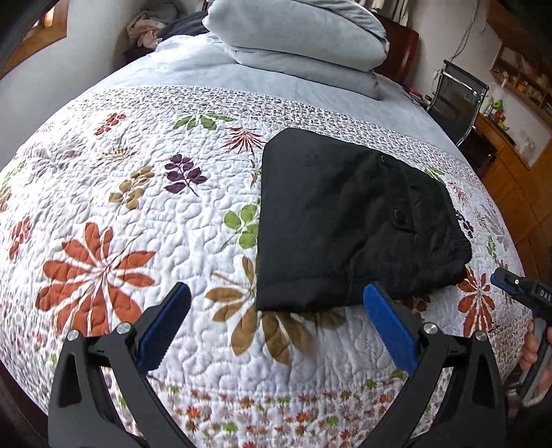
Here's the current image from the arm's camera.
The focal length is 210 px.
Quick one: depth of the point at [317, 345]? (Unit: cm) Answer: 18.6 cm
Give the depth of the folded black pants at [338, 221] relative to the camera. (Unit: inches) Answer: 7.6 in
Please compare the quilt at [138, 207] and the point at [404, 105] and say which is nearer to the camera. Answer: The quilt at [138, 207]
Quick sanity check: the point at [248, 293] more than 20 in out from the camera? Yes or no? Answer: No
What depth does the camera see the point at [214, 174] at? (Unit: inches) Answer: 11.8 in
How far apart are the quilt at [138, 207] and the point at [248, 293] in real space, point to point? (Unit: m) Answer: 0.181 m
